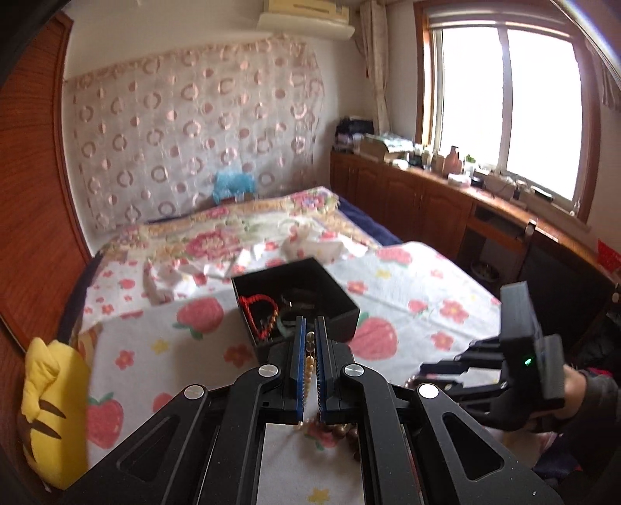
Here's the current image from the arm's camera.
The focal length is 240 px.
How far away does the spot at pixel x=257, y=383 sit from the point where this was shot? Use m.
0.07 m
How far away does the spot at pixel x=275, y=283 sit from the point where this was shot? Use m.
0.35 m
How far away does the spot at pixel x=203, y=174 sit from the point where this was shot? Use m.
1.81 m
